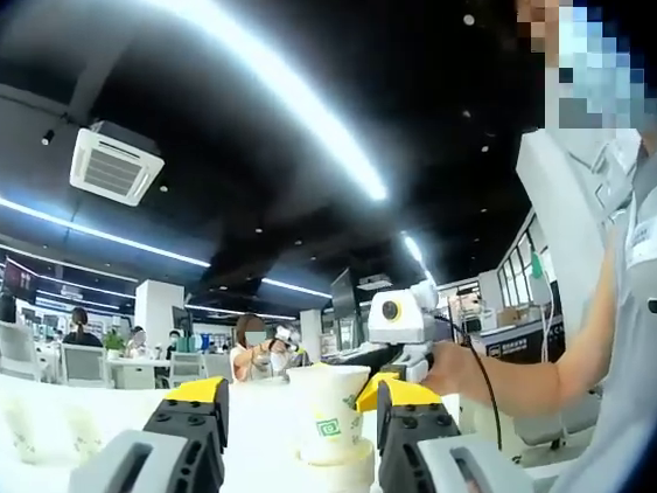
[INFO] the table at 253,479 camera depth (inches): 9
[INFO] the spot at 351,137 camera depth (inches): 87
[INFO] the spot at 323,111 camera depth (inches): 70
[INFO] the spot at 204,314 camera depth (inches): 224
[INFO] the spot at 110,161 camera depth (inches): 57
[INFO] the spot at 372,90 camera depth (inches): 68
